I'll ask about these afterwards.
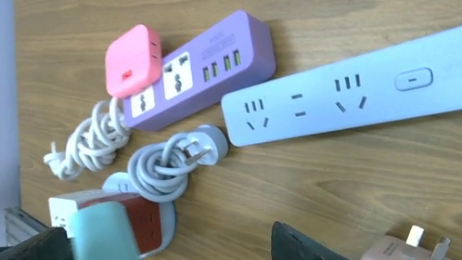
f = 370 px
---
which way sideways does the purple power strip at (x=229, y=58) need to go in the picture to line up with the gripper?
Left.

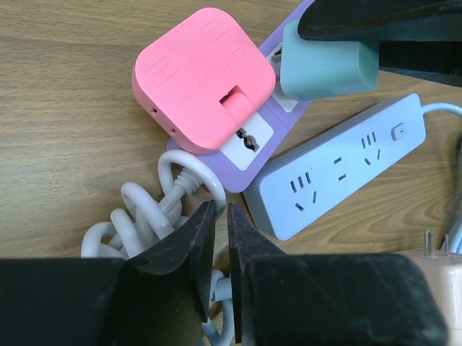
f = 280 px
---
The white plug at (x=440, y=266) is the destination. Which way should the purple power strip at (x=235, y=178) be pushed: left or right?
Right.

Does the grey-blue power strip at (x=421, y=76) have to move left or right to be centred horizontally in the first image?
Left.

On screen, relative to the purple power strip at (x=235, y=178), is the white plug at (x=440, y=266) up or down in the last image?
Down.

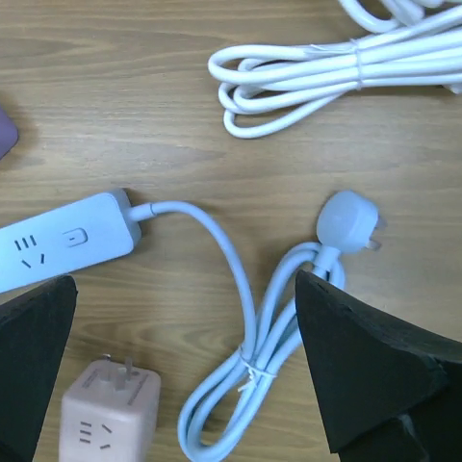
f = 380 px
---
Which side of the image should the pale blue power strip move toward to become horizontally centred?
Right.

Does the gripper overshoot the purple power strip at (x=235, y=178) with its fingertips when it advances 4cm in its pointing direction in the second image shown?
Yes.

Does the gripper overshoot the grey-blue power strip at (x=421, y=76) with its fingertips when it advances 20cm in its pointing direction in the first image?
Yes.

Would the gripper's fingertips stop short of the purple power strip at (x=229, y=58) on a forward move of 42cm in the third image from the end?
No.

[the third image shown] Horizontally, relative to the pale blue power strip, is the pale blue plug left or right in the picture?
Right.

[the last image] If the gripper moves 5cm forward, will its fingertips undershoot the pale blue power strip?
Yes.

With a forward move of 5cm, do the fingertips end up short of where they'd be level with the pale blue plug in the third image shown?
Yes.

